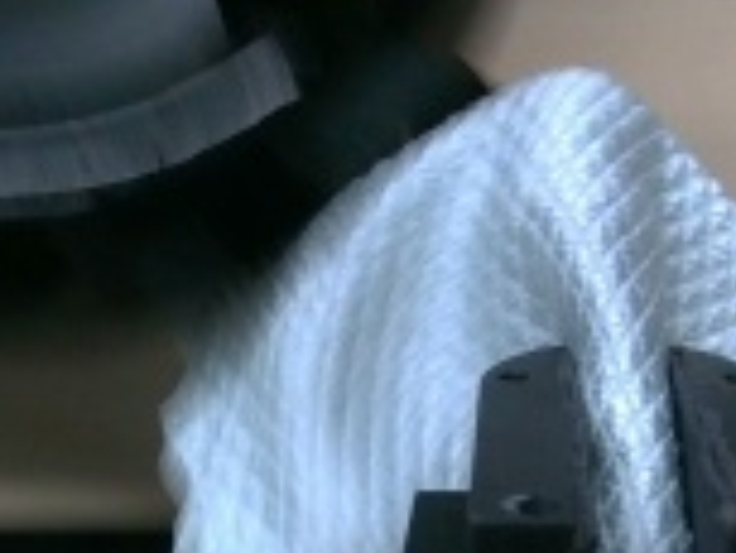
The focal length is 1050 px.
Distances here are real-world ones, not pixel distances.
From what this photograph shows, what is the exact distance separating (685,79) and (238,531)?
249 millimetres

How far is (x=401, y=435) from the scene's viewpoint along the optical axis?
0.102 m

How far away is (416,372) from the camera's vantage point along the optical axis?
0.104 metres

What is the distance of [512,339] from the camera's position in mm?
100

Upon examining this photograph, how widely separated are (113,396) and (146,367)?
11mm

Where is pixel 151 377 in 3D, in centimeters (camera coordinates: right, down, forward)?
(-5.0, 2.4, 25.6)

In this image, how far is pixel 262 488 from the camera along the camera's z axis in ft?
0.357

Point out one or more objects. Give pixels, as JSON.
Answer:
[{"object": "waffle-weave cloth", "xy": [531, 295]}]

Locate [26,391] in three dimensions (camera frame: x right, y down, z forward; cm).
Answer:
(-8.1, 2.8, 26.4)

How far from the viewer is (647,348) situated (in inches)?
3.70

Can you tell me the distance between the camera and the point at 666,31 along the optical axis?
34.3 centimetres

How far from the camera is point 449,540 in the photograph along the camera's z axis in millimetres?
80

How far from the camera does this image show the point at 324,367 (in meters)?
0.109
